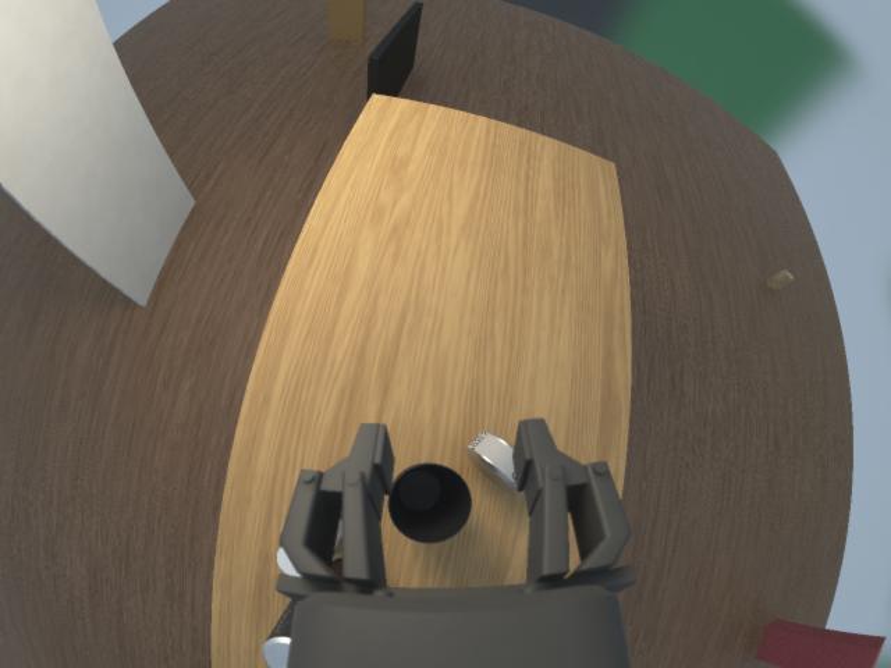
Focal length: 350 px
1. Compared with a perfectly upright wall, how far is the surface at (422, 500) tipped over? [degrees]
89
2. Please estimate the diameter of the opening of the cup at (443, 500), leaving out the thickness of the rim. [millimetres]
76
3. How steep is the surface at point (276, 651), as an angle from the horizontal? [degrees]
1
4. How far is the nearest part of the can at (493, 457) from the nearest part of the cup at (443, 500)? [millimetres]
33
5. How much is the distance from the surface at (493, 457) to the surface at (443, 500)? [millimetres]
90
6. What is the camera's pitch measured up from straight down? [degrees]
20
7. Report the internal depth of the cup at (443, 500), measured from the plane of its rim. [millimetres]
103
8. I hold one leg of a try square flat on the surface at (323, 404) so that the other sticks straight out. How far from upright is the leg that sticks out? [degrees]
0
